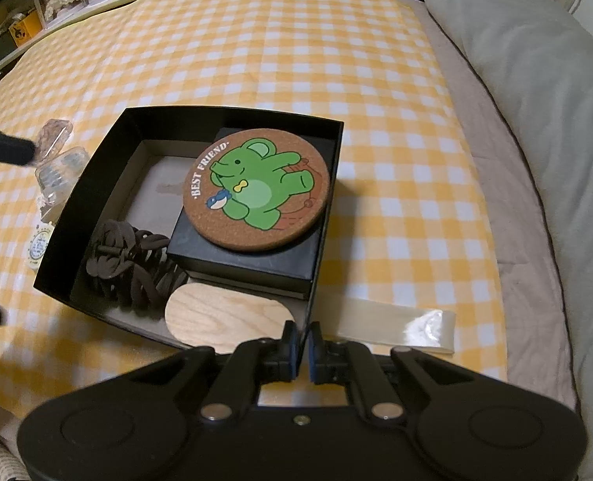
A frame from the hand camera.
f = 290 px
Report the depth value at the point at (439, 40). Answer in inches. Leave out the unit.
14.2
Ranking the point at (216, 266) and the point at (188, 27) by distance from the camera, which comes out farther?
point at (188, 27)
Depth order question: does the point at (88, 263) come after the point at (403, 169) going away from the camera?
No
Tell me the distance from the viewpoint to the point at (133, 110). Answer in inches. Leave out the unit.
8.5
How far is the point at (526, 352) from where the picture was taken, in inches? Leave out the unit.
7.6
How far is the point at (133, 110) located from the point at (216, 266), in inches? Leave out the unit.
6.8
